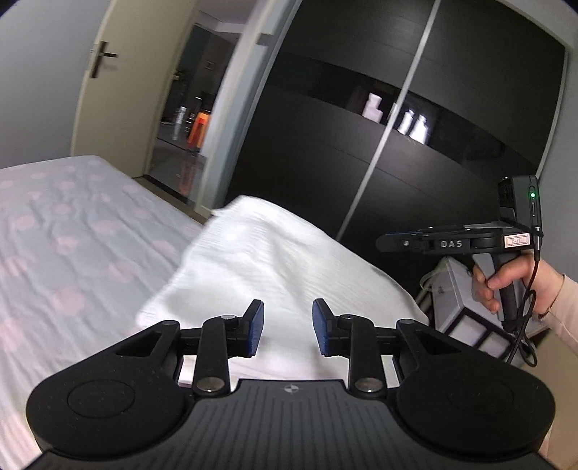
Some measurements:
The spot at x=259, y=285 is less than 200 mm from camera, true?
No.

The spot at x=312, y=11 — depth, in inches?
Around 46.7 in.

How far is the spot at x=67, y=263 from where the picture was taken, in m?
Approximately 0.442 m.

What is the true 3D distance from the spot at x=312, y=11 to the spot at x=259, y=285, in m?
Close to 1.726 m.

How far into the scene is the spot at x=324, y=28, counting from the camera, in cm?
Around 120.1 cm.

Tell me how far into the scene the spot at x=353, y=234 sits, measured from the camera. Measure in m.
That's 1.515 m.

